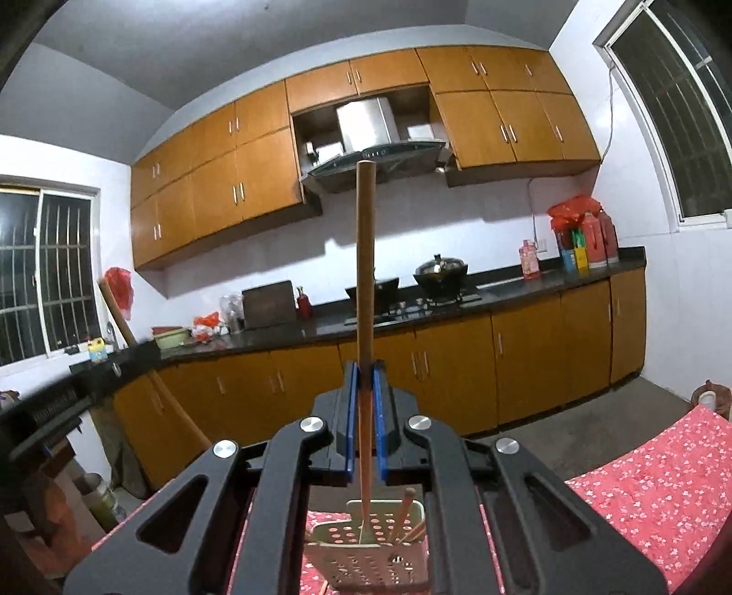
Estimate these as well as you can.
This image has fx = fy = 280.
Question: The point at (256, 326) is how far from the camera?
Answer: Roughly 1.918 m.

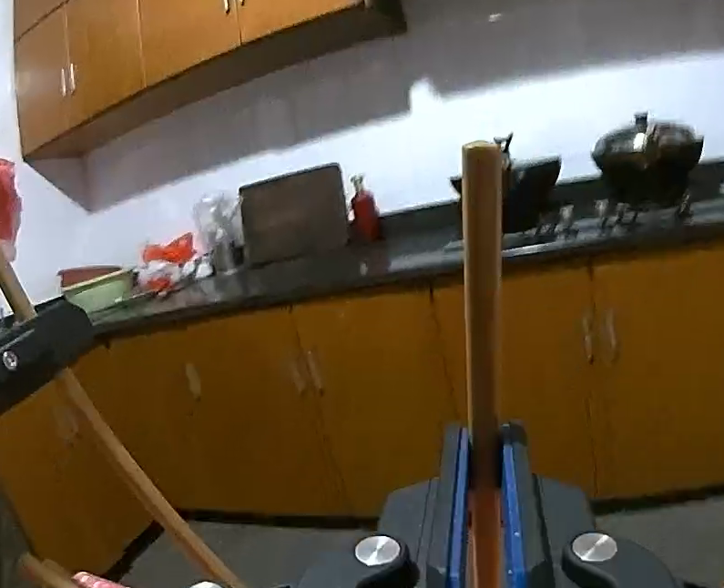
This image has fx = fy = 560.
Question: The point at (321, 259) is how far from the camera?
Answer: Roughly 1.764 m.

